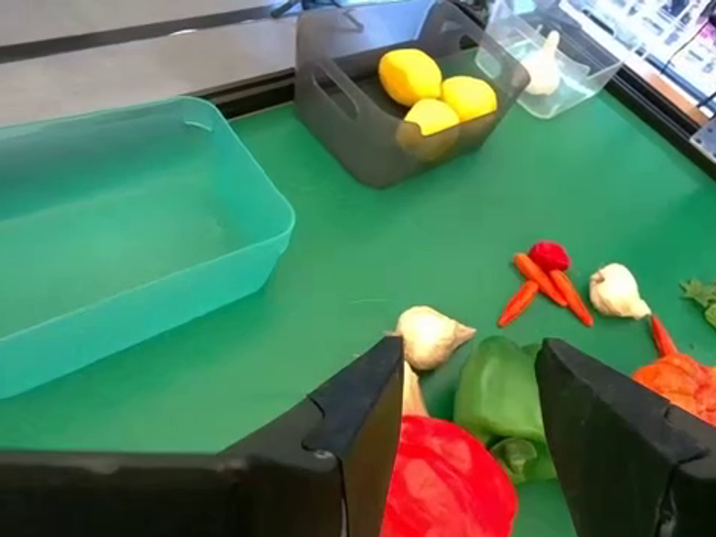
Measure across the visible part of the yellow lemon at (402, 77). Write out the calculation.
True size ~ 5.7 cm
Edge pixels: (381, 84), (436, 67)
Apparent size = sqrt((436 - 381)**2 + (84 - 67)**2) = 58 px
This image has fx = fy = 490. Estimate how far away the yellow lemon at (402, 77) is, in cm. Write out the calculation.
Distance = focal length * true size / apparent size = 490 * 5.7 / 58 = 48.2 cm
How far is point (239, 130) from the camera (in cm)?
41.1
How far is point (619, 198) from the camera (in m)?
0.551
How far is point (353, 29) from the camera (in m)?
0.440
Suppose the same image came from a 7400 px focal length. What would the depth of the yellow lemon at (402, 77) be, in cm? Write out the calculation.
Distance = focal length * true size / apparent size = 7400 * 5.7 / 58 = 727.2 cm
